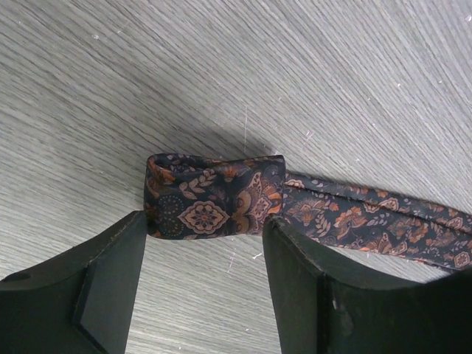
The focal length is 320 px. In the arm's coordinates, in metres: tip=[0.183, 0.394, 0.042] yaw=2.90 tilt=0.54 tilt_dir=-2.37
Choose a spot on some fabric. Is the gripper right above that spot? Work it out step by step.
Fabric: pixel (213, 197)
Going straight down, the gripper lands at: (202, 219)
Offset right in the image ≈ 0.005 m
Offset up in the image ≈ 0.012 m
Image right, in the arm's axes = (cos(yaw), sin(yaw)) = (cos(2.90), sin(2.90)) = (-0.971, 0.239)
Image up, in the arm's axes = (-sin(yaw), cos(yaw)) = (-0.239, -0.971)
Move = offset right × image right + offset up × image up = 0.005 × (-0.971, 0.239) + 0.012 × (-0.239, -0.971) = (-0.008, -0.010) m
Goal = tip + move = (0.183, 0.394) + (-0.008, -0.010) = (0.175, 0.384) m
Length of the move = √((-0.008)² + (-0.010)²) = 0.013 m
Lined up (within 0.02 m)? 0.013 < 0.02, so yes
